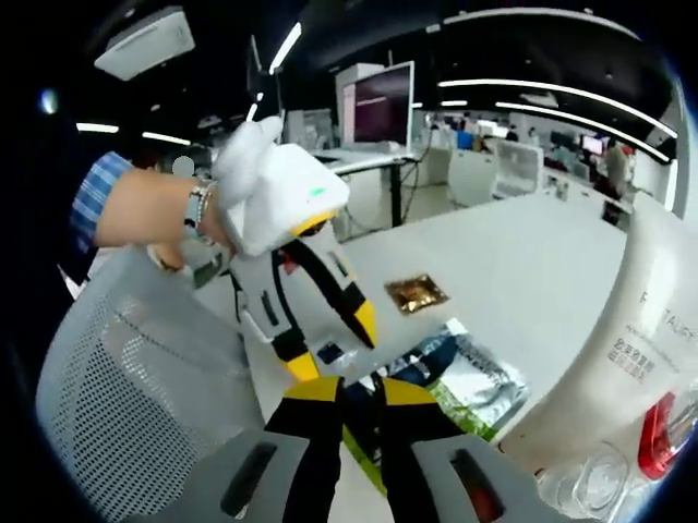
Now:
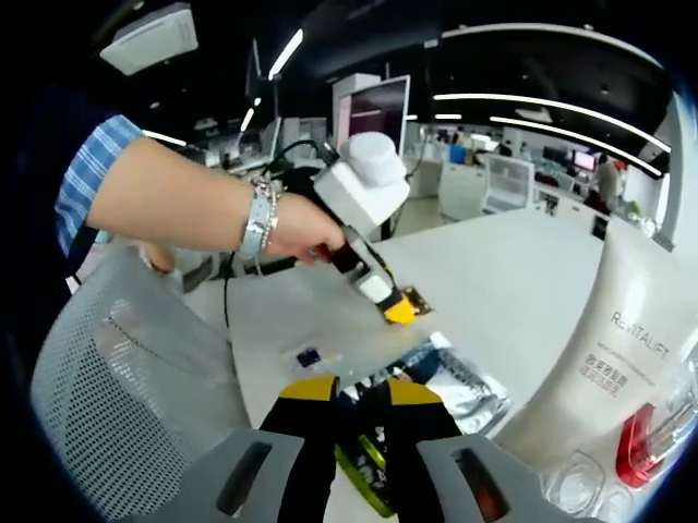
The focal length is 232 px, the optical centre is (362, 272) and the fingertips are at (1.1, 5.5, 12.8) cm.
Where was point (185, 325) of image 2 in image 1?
[197, 320]
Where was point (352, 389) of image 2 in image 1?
[368, 379]
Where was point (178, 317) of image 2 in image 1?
[189, 313]
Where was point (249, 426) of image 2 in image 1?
[262, 418]
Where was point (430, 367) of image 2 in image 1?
[447, 355]
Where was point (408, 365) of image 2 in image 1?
[425, 353]
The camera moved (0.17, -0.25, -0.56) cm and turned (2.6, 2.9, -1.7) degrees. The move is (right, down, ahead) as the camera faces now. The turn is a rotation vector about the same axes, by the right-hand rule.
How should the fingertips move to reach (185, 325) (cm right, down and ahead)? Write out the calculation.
Same point in image 1: (197, 320)
Lens distortion: too large to triangulate
Depth by eye ≈ 19.4 cm
Right of the camera ≈ -19.3 cm
Down from the camera ≈ 5.7 cm
From the fingertips = (right, down, depth) - fingertips = (-19.3, 5.7, 19.4) - (1.1, 5.5, 12.8) = (-20.4, 0.2, 6.6) cm
Between the fingers? no
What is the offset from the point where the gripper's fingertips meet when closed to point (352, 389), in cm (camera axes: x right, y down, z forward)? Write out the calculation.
Same point in image 1: (368, 379)
Lens distortion: small
Corrected for the turn = (368, 379) rotated by (-2.6, -2.9, 1.7) degrees = (353, 392)
Shift in y = 392 - 389 = 3 px, too small to triangulate
Depth by eye ≈ 19.2 cm
Right of the camera ≈ -0.9 cm
Down from the camera ≈ 10.7 cm
From the fingertips = (right, down, depth) - fingertips = (-0.9, 10.7, 19.2) - (1.1, 5.5, 12.8) = (-2.0, 5.2, 6.4) cm
Between the fingers? no
